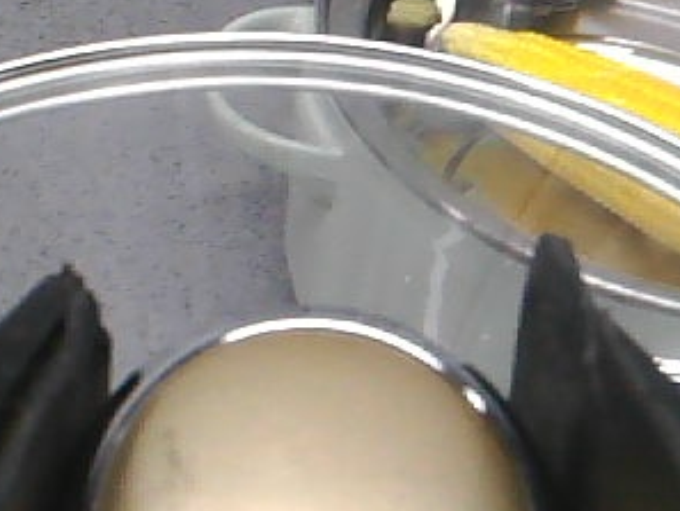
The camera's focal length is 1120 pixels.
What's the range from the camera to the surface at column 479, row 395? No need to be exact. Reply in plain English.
Depth: 11 centimetres.
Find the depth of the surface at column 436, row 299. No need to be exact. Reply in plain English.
35 centimetres from the camera.
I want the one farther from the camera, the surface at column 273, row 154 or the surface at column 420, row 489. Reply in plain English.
My answer is the surface at column 273, row 154.
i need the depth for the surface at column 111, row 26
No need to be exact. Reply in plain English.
Maybe 56 centimetres.
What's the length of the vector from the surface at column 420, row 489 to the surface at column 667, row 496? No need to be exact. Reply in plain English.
Straight line: 2 centimetres.
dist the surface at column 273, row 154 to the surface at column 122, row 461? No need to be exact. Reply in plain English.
~24 centimetres
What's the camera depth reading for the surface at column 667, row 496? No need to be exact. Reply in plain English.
It's 9 centimetres away.
